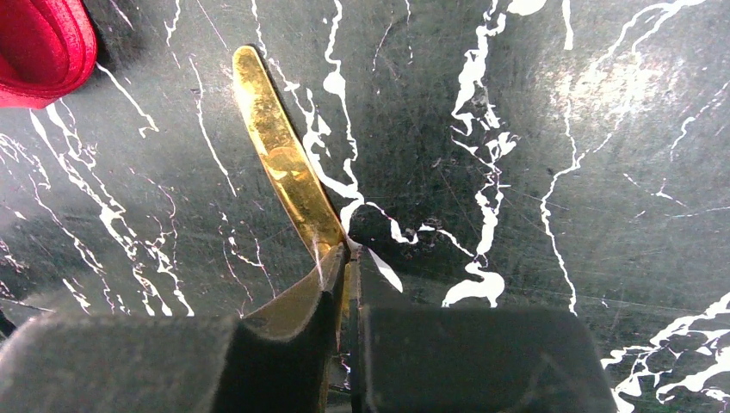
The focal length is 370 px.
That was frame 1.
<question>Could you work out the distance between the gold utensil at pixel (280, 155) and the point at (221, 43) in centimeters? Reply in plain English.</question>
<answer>Straight-line distance, the gold utensil at pixel (280, 155) to the point at (221, 43): 4.0 centimetres.</answer>
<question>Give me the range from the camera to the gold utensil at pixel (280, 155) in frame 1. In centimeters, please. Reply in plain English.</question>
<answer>The camera sees the gold utensil at pixel (280, 155) in frame 1 at a depth of 13.4 centimetres.</answer>
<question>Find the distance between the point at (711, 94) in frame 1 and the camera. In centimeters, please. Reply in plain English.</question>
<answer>Looking through the camera, the point at (711, 94) in frame 1 is about 8.8 centimetres away.</answer>
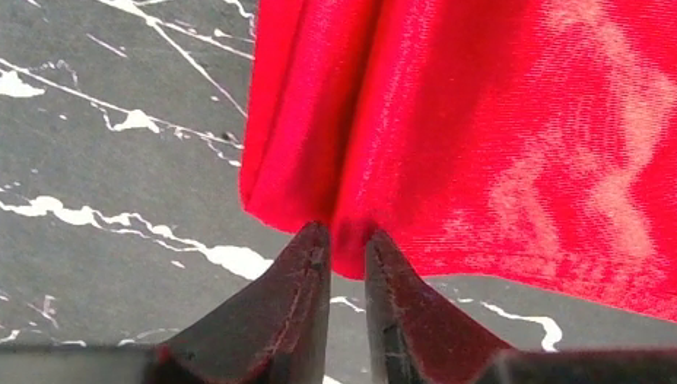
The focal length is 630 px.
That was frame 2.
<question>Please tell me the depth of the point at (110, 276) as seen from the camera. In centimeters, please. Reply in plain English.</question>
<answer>The point at (110, 276) appears at a camera distance of 19.7 centimetres.</answer>
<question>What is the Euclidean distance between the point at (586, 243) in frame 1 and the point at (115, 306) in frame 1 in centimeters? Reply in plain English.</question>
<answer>In the real scene, the point at (586, 243) in frame 1 and the point at (115, 306) in frame 1 are separated by 27.3 centimetres, point to point.</answer>
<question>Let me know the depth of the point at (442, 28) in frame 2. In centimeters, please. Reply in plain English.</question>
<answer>The point at (442, 28) in frame 2 is at a depth of 12.5 centimetres.</answer>
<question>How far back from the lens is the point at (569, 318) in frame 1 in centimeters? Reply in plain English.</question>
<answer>The depth of the point at (569, 318) in frame 1 is 3.4 centimetres.</answer>
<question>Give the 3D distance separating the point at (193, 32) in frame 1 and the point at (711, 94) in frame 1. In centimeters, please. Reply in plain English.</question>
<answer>The distance from the point at (193, 32) in frame 1 to the point at (711, 94) in frame 1 is 14.4 centimetres.</answer>
